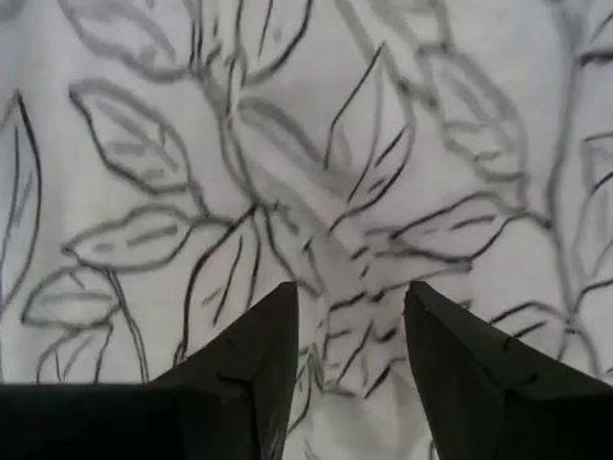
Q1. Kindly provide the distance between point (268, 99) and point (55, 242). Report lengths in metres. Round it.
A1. 0.09 m

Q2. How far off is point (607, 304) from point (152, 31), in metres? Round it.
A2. 0.17 m

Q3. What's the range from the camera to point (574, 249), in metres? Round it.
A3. 0.13 m

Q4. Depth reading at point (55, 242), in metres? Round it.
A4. 0.14 m

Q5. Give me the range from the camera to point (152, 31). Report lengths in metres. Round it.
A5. 0.12 m

